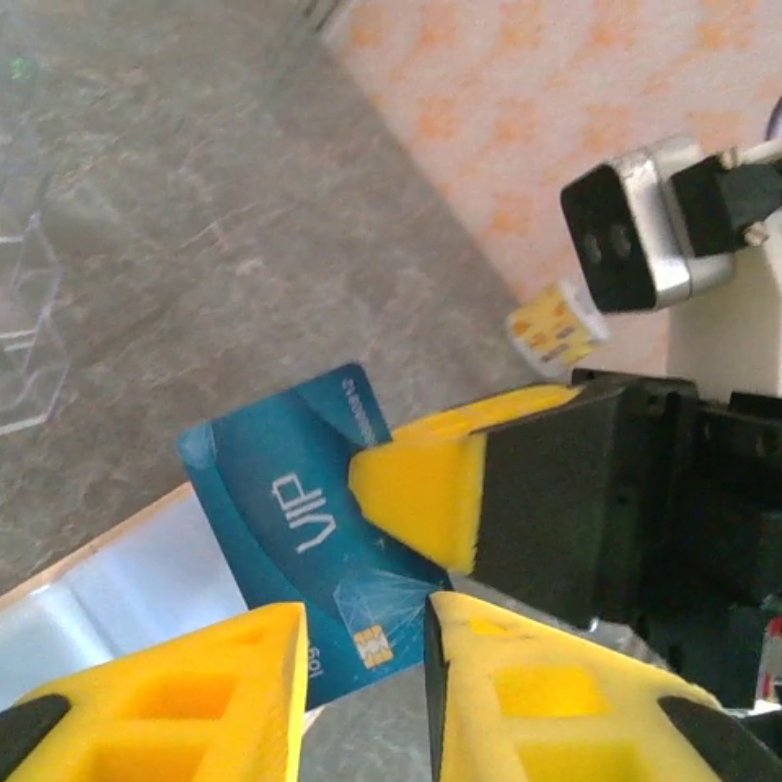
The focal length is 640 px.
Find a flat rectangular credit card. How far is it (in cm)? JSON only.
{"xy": [272, 491], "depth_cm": 17.2}
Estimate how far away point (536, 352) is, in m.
0.58
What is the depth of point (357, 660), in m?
0.17
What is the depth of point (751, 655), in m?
0.13
